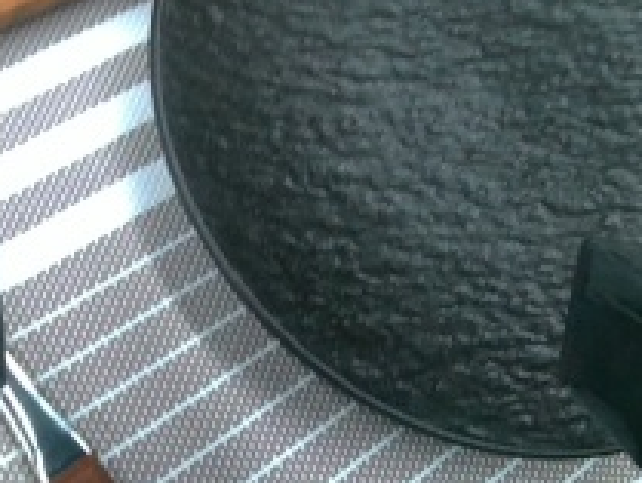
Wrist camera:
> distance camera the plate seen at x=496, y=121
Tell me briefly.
Maybe 8.3 in.
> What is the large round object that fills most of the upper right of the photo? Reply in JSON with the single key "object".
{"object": "plate"}
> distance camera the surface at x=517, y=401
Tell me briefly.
It's 7.2 in away.
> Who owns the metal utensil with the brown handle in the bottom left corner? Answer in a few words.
Can't tell from the photo.
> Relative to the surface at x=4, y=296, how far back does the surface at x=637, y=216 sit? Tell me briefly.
Roughly 2.1 in.
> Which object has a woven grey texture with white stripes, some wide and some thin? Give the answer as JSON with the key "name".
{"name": "placemat"}
